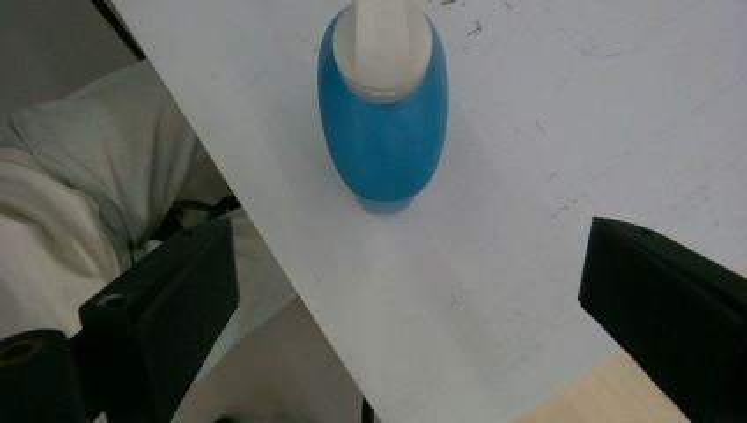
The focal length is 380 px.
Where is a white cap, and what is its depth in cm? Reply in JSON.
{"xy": [383, 41], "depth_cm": 11.7}
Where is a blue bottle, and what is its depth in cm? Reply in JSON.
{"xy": [383, 81], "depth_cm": 12.3}
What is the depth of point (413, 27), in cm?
12.0
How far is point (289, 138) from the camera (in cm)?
31.7
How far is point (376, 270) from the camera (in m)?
0.310
